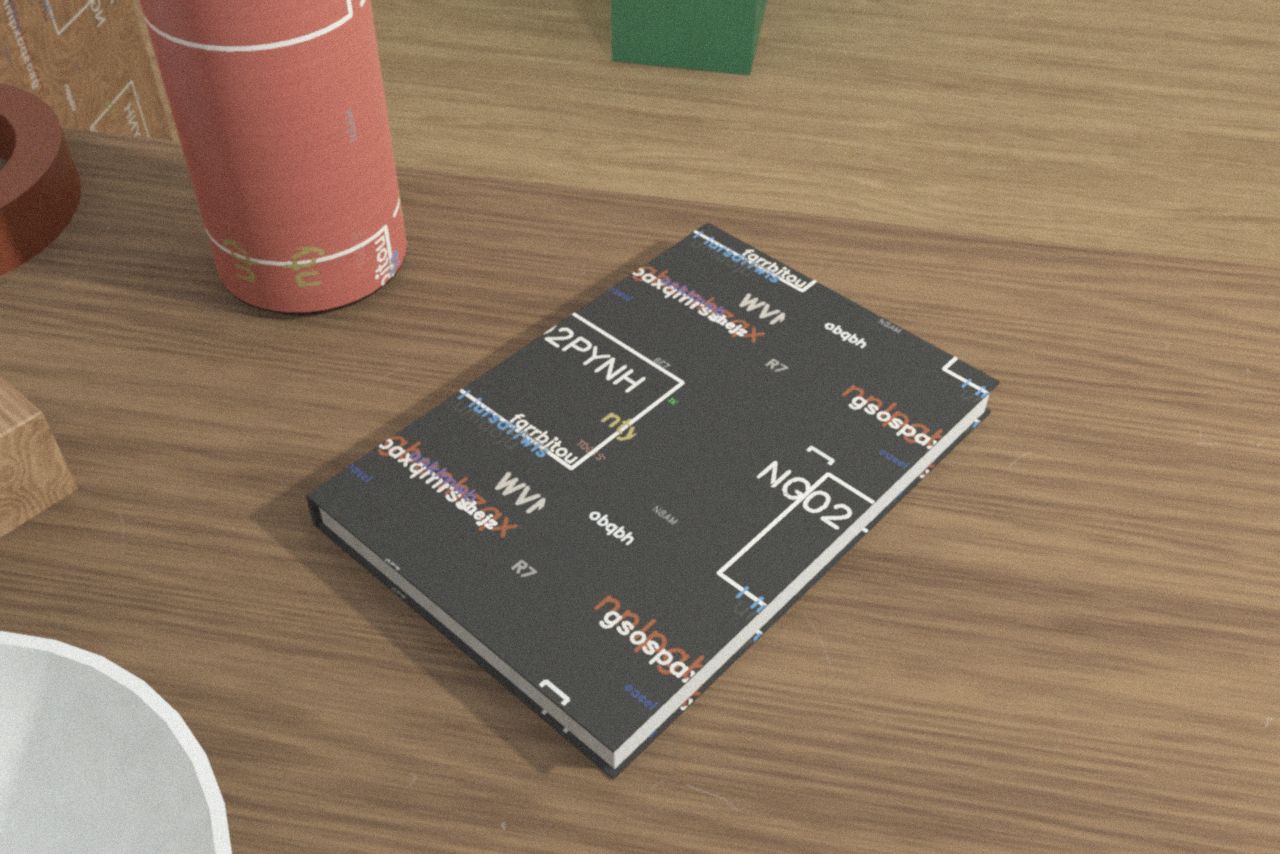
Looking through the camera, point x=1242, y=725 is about 328 millimetres away.
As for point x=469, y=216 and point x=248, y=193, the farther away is point x=469, y=216.
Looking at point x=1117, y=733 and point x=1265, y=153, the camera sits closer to point x=1117, y=733.
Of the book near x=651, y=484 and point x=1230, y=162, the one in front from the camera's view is the book near x=651, y=484.
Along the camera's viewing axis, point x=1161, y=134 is 2069 millimetres out.
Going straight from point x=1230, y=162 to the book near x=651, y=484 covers 1944 millimetres.
